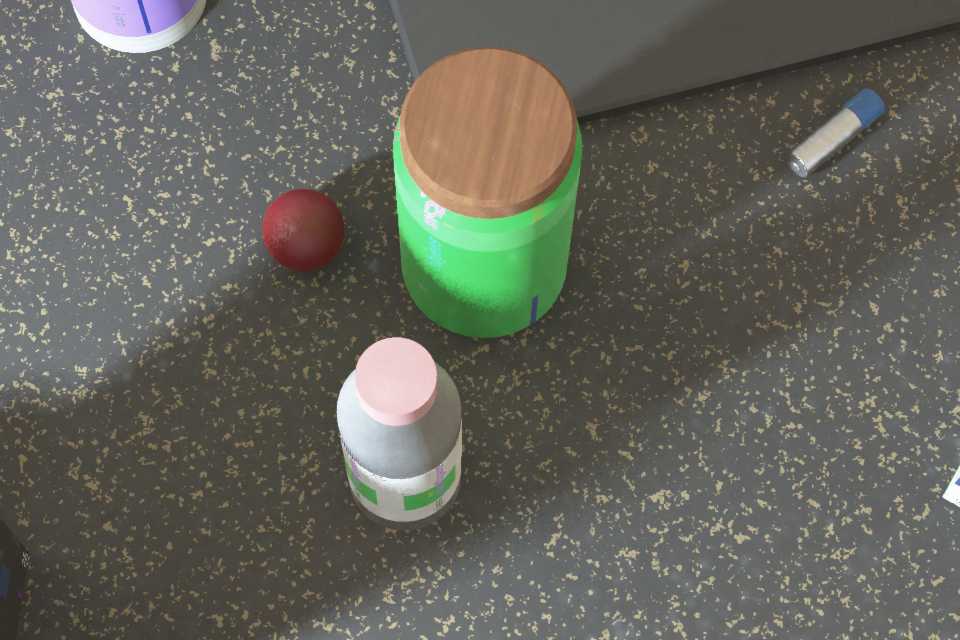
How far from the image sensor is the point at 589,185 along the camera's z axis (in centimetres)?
89.6

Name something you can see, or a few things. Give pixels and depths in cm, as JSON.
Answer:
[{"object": "ball", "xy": [303, 229], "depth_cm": 84.9}, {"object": "battery", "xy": [835, 132], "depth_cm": 89.0}]

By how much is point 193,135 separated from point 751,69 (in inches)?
10.10

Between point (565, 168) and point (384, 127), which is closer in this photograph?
point (565, 168)

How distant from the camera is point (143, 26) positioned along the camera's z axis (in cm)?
89.5

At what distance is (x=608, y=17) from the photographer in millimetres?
912

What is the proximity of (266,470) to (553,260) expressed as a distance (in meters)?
0.154

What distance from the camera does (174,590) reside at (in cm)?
82.8

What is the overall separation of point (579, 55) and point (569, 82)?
1.5cm

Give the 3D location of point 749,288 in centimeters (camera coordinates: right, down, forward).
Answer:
(12.0, -1.4, 87.9)

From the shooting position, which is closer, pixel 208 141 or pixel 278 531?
pixel 278 531

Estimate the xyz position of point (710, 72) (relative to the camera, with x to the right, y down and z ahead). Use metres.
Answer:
(0.105, -0.113, 0.903)

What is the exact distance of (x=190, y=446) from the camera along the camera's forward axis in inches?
33.47

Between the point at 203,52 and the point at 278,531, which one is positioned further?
the point at 203,52

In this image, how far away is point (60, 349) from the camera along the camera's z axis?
2.839ft

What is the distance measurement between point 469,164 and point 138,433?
0.688ft

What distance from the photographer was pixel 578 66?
903 mm

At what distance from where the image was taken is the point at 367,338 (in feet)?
2.849
